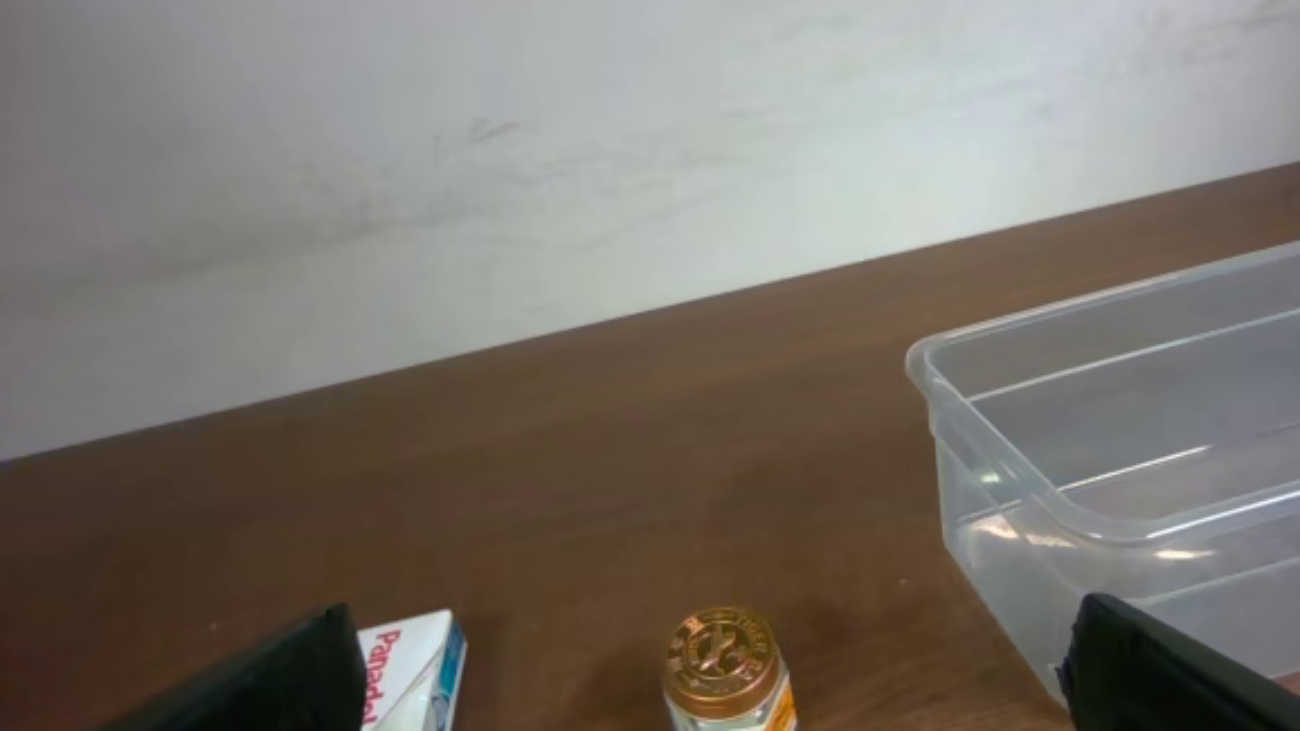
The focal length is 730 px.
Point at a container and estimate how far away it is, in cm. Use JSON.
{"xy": [727, 673], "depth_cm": 23.6}
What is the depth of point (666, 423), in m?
0.469
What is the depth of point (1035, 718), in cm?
25.7
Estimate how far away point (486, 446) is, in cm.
48.1
